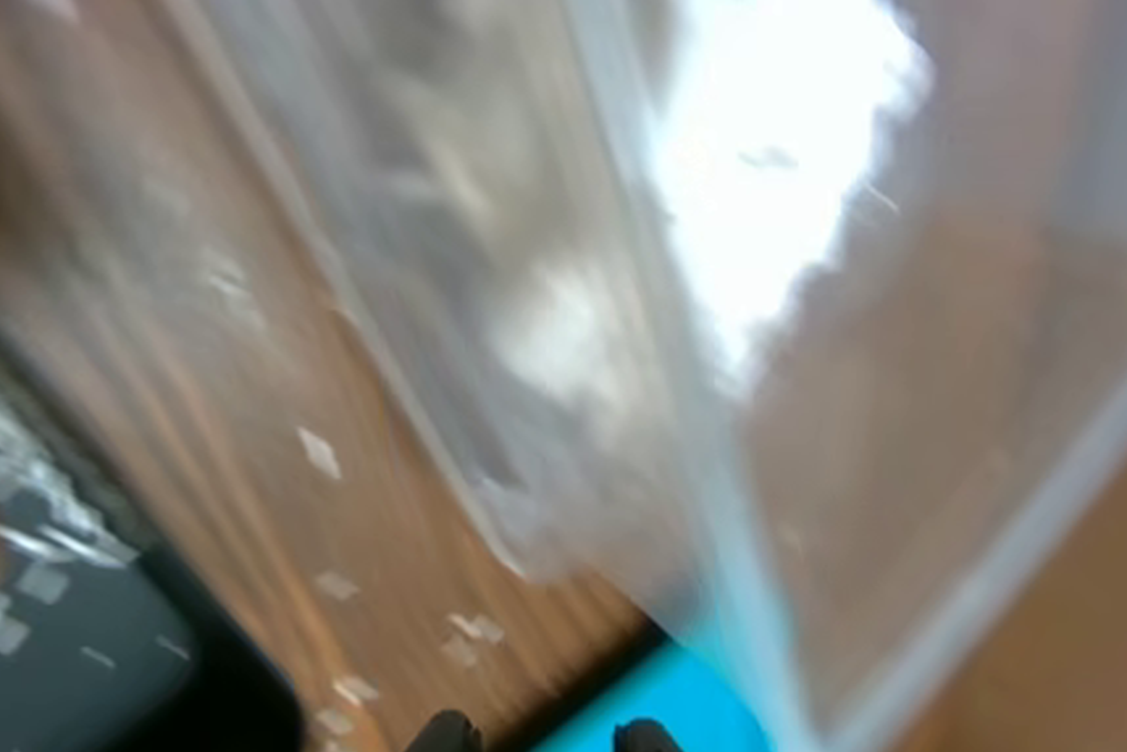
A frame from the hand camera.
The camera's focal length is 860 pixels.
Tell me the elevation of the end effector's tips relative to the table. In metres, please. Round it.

The tips are 0.11 m up.

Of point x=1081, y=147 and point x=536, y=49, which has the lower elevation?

Point x=536, y=49 is lower.

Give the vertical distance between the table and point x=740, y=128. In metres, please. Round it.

Its height is 0.03 m.

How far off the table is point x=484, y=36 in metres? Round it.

It's 0.03 m up.

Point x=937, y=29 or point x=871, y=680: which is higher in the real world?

It's point x=871, y=680.

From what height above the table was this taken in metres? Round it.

It's 0.16 m up.

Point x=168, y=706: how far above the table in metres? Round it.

Its height is 0.00 m.

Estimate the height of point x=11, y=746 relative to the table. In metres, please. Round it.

Its height is 0.00 m.

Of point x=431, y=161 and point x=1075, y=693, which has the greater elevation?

Point x=1075, y=693 is higher.

